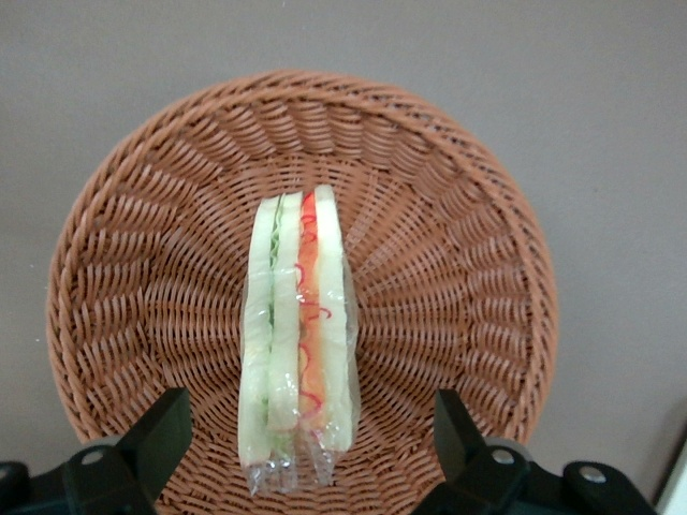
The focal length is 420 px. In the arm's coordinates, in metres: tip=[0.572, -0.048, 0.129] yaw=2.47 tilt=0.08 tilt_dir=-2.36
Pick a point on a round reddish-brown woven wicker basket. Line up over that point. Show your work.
Round reddish-brown woven wicker basket: at (450, 259)
Going straight down, the gripper lands at: (317, 382)
Error right in the picture ≈ 0.083 m
Error up in the picture ≈ 0.044 m
Picture right, in the arm's axes = (cos(yaw), sin(yaw)) = (cos(2.47), sin(2.47)) = (-0.783, 0.622)
Picture up, in the arm's axes = (-sin(yaw), cos(yaw)) = (-0.622, -0.783)
Move = error right * picture right + error up * picture up = 0.083 * (-0.783, 0.622) + 0.044 * (-0.622, -0.783) = (-0.092, 0.017) m
New position = tip + move = (0.572, -0.048) + (-0.092, 0.017) = (0.480, -0.031) m
Length of the move = sqrt((-0.092)^2 + 0.017^2) = 0.094 m
Lined up already (within 0.02 m)? 0.094 >= 0.02, so no
